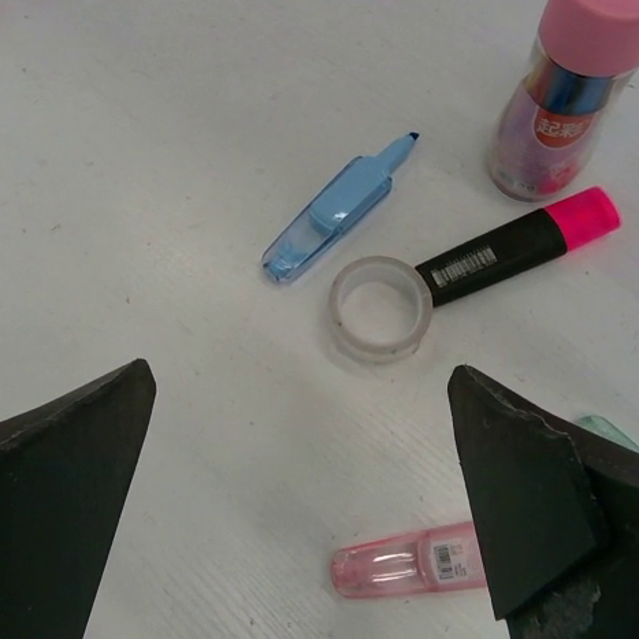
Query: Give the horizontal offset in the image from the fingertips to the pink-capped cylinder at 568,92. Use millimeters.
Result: 106 mm right, more or less.
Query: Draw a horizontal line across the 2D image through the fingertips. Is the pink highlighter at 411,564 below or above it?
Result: The pink highlighter at 411,564 appears below the fingertips in the 2D image.
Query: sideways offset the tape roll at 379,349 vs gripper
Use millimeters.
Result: For the tape roll at 379,349: 33 mm right.
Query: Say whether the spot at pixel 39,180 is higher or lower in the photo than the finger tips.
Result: In the photo, the spot at pixel 39,180 appears higher than the finger tips.
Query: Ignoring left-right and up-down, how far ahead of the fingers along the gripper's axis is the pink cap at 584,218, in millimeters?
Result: Around 127 mm to go.
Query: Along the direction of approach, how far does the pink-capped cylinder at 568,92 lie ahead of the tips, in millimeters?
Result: Something like 126 mm.
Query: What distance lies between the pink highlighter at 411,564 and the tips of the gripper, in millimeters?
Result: I'd put it at 127 mm.
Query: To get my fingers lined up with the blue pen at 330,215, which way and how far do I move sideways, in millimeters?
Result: It comes to 10 mm right.
